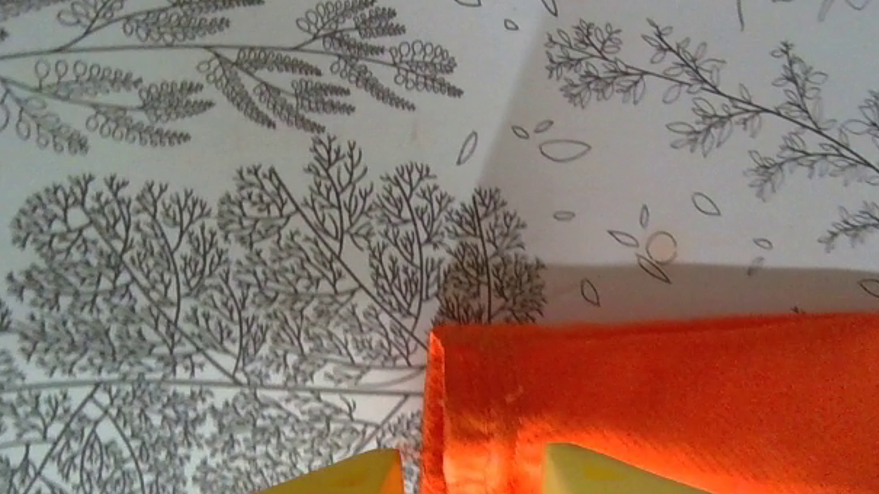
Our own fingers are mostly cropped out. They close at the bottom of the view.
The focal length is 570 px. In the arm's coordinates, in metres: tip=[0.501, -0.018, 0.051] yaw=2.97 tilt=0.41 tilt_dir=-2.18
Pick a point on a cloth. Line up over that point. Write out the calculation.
Cloth: at (785, 416)
Spot straight below the gripper: (456, 435)
Error right in the image ~ 0.072 m
Error up in the image ~ -0.002 m
Image right, in the arm's axes = (cos(yaw), sin(yaw)) = (cos(2.97), sin(2.97)) = (-0.985, 0.171)
Image up, in the arm's axes = (-sin(yaw), cos(yaw)) = (-0.171, -0.985)
Move = error right * image right + error up * image up = 0.072 * (-0.985, 0.171) + (-0.002) * (-0.171, -0.985) = (-0.071, 0.014) m
Target = tip + move = (0.501, -0.018) + (-0.071, 0.014) = (0.430, -0.004) m
Length of the move = sqrt((-0.071)**2 + 0.014**2) = 0.072 m
Lined up before moving (within 0.02 m)? 0.072 >= 0.02, so no
